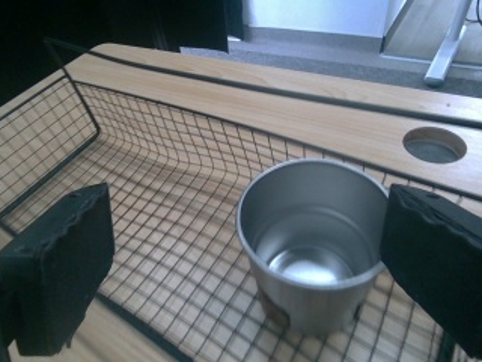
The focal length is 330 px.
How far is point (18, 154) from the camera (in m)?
0.395
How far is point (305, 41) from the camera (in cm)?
180.5
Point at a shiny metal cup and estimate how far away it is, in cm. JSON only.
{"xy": [312, 205], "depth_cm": 21.3}
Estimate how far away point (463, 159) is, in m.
0.280
